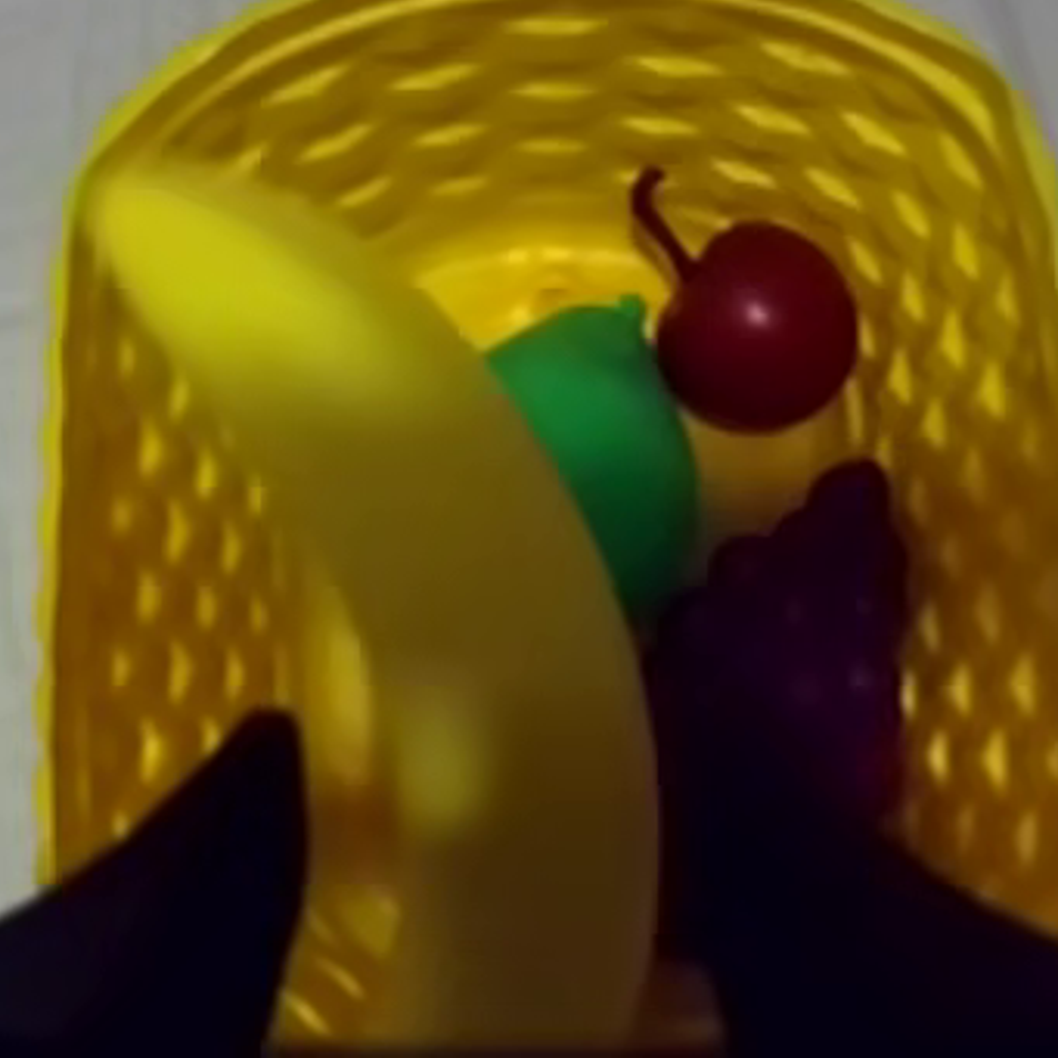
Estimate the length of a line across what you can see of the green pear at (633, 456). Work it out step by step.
Actual span ≈ 5.7 cm
Endpoints: (554, 315), (690, 556)
Span in the image = √((690 - 554)² + (556 - 315)²) = 277 px
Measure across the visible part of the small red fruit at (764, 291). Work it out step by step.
Actual span ≈ 4.0 cm
Endpoints: (666, 308), (843, 279)
Span in the image = √((843 - 666)² + (308 - 279)²) = 179 px
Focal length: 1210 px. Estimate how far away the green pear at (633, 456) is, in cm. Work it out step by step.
Depth = focal length · actual span / span in the image = 1210 · 5.7 / 277 = 24.9 cm
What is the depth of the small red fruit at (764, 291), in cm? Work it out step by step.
Depth = focal length · actual span / span in the image = 1210 · 4.0 / 179 = 27.0 cm
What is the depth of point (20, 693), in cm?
28.2
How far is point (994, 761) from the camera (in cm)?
21.6
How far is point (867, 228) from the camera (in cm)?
25.8
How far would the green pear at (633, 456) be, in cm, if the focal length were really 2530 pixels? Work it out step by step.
Depth = focal length · actual span / span in the image = 2530 · 5.7 / 277 = 52.1 cm
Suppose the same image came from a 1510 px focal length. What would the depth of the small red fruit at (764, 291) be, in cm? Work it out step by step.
Depth = focal length · actual span / span in the image = 1510 · 4.0 / 179 = 33.7 cm
